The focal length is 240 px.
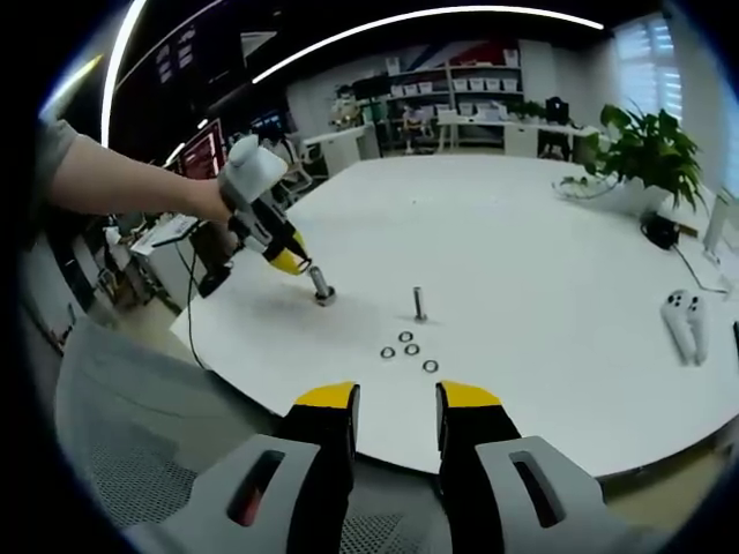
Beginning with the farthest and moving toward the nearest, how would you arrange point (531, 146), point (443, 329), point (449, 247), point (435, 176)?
point (531, 146)
point (435, 176)
point (449, 247)
point (443, 329)

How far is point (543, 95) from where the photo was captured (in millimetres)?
3038

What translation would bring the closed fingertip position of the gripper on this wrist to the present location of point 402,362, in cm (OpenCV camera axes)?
(0.6, 5.3, 16.5)

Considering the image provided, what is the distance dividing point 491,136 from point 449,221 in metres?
4.830

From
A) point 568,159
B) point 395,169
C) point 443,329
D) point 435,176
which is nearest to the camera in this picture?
point 443,329

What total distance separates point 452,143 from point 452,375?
492.8 centimetres

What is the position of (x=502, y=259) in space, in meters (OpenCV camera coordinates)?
(0.205, -0.032, 0.408)

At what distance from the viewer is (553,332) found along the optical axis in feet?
0.890

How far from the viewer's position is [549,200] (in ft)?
1.834

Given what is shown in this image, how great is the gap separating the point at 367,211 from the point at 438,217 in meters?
0.205

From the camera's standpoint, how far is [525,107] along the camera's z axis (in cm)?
222.2

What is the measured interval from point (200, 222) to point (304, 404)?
704 millimetres

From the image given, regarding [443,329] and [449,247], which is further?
[449,247]

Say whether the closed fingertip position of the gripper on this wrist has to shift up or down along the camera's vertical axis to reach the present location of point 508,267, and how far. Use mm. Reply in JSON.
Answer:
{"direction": "up", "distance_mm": 72}

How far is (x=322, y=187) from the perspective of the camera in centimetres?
97.4

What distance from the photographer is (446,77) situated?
3709 millimetres

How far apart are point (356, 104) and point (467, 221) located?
480.3cm

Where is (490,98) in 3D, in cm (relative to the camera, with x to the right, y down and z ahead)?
(202.9, -357.4, 363.5)

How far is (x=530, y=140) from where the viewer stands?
6.986 feet

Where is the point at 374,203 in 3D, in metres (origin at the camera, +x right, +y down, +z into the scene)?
(-0.042, -0.217, 0.704)

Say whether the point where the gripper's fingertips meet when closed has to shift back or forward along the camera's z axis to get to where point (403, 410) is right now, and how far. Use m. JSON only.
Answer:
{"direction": "forward", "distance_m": 0.116}

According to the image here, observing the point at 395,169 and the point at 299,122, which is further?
the point at 299,122

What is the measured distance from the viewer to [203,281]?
20.33 inches

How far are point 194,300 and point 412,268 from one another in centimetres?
57.7

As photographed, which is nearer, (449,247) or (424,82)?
(449,247)

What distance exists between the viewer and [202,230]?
1.717 metres

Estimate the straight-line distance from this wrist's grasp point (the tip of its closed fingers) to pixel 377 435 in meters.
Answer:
0.153
